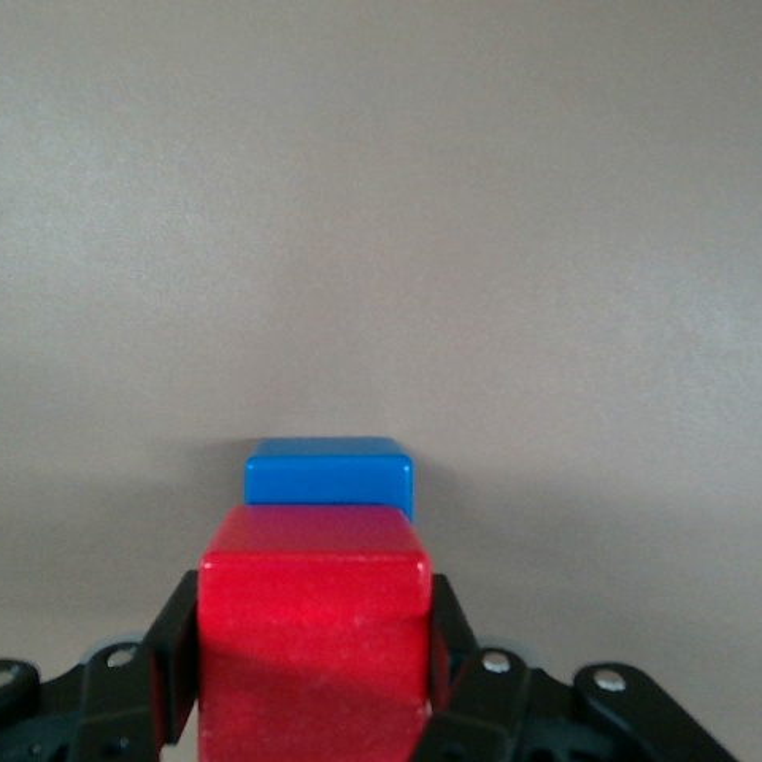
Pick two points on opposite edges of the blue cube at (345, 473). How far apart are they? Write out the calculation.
True size: about 5.0 cm
Edges: (245, 463), (413, 481)
Apparent size = sqrt((413 - 245)^2 + (481 - 463)^2) = 169 px
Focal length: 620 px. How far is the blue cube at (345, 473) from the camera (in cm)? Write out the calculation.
Distance from the camera = focal length * true size / apparent size = 620 * 5.0 / 169 = 18.3 cm
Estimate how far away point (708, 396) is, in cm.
23.8
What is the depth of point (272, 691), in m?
0.135
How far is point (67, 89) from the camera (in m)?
0.214
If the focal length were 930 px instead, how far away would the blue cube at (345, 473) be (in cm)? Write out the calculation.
Distance from the camera = focal length * true size / apparent size = 930 * 5.0 / 169 = 27.5 cm
